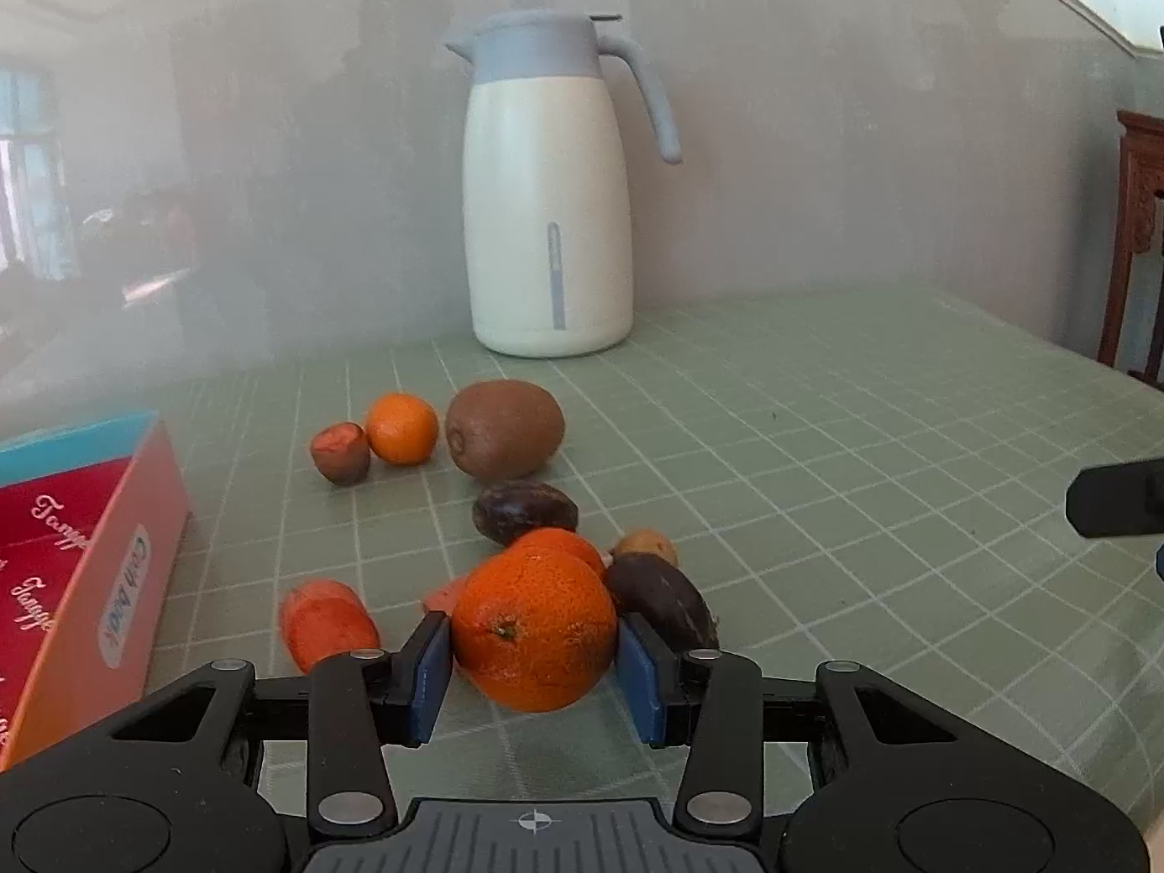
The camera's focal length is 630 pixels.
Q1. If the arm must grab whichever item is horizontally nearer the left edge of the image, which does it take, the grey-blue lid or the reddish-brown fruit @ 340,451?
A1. the reddish-brown fruit

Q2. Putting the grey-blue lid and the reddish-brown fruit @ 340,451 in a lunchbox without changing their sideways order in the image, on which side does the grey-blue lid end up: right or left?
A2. right

